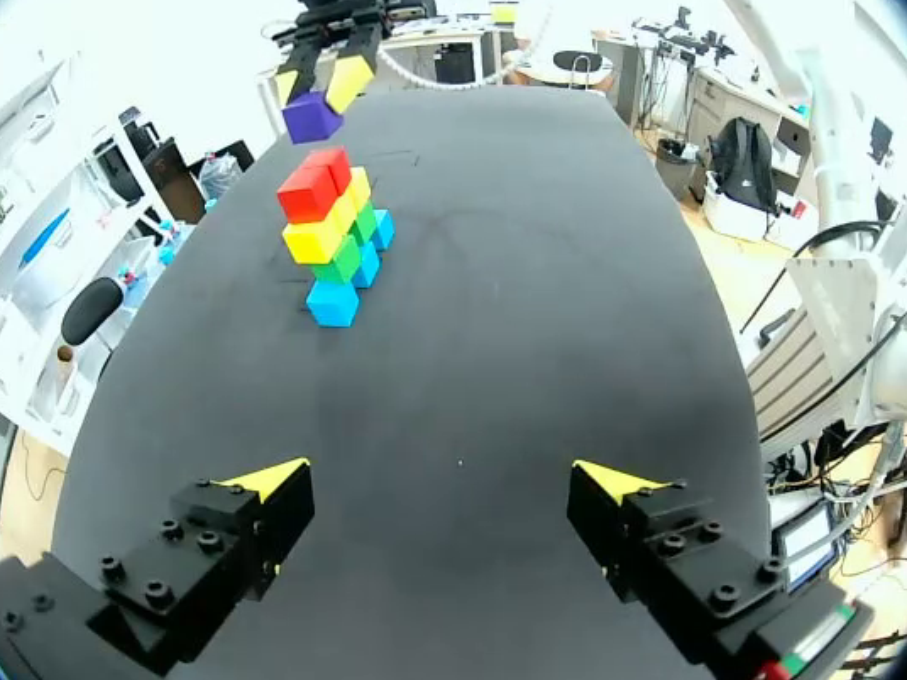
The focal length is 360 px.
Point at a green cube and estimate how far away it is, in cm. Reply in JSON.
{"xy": [342, 268], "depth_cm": 26.9}
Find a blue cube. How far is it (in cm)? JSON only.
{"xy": [330, 301], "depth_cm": 27.0}
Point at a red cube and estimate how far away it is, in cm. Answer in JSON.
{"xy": [308, 193], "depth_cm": 21.7}
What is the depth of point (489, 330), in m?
0.274
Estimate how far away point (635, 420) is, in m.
0.216
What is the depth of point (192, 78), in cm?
154.6
